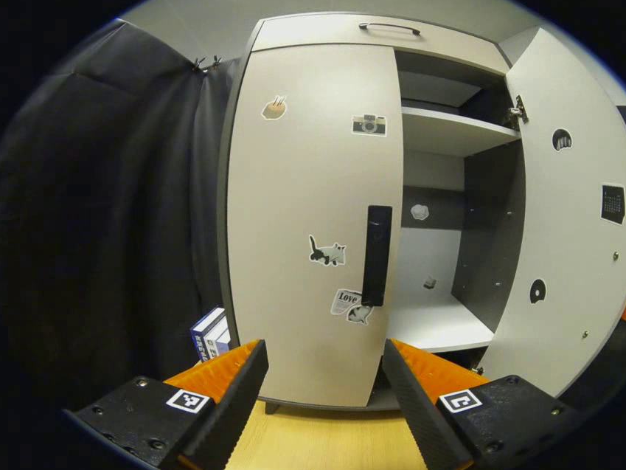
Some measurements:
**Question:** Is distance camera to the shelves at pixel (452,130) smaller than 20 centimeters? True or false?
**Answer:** false

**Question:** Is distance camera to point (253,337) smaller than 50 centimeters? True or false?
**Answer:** true

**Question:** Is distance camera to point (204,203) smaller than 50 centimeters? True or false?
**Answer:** false

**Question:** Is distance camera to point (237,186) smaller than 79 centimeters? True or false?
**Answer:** true

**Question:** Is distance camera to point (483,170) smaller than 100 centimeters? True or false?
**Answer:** true

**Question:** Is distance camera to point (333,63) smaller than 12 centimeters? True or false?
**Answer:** false

